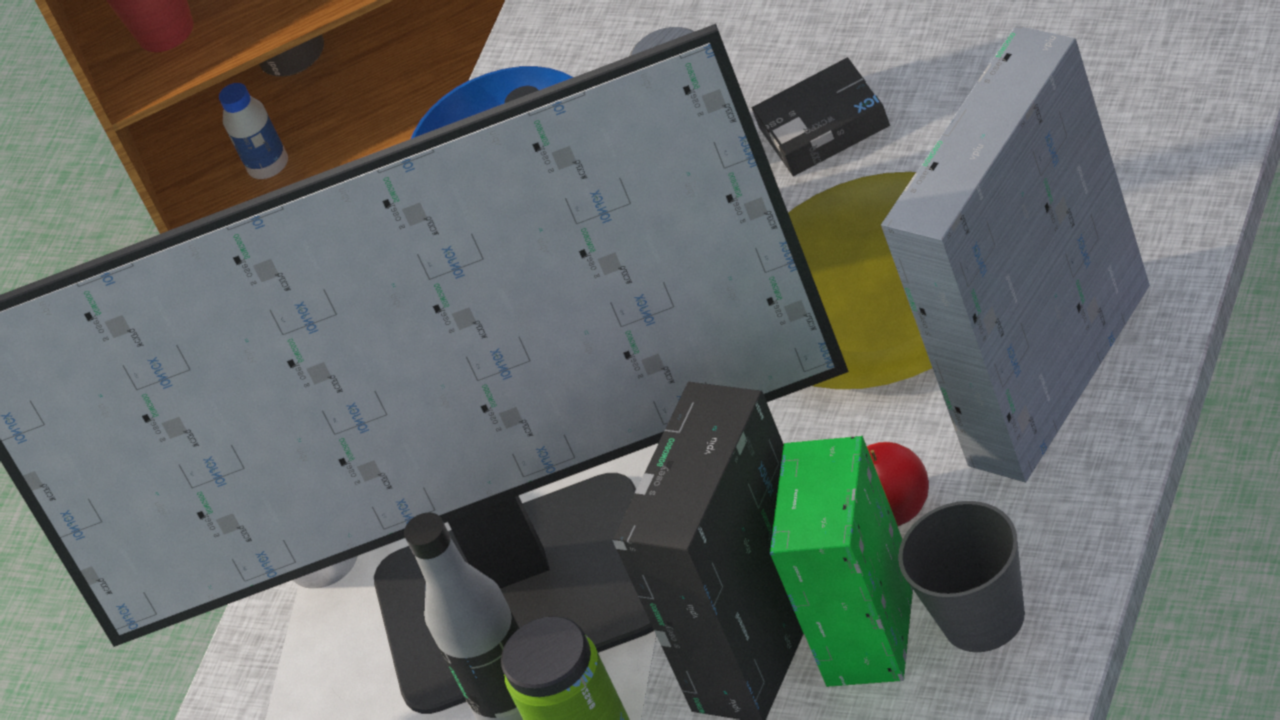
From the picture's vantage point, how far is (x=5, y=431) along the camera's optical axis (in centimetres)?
315.3

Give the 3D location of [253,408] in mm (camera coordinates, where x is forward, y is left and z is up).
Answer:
(3192, 282, -35)

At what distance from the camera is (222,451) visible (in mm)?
3215

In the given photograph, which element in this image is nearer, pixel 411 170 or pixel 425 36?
pixel 411 170

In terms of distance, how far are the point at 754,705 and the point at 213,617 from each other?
4.260 feet

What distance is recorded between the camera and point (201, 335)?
10.272ft

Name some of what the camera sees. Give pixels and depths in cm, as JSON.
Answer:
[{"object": "box", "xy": [842, 561], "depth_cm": 313.6}]

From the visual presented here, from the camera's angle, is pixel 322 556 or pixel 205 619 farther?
pixel 205 619

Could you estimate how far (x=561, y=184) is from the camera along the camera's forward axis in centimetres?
310.7

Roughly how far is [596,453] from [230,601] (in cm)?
30.2

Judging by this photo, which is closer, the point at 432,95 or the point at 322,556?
the point at 322,556

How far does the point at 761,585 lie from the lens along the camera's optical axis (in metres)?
3.216

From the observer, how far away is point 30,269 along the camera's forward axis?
484.8cm

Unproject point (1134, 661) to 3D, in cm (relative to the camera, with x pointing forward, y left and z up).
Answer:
(405.5, -45.9, -28.0)

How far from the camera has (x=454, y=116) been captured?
3740 mm

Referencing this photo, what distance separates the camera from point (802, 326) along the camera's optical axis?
325.9cm

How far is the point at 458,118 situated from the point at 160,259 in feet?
2.317

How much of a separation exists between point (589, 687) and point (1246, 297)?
133.1 centimetres
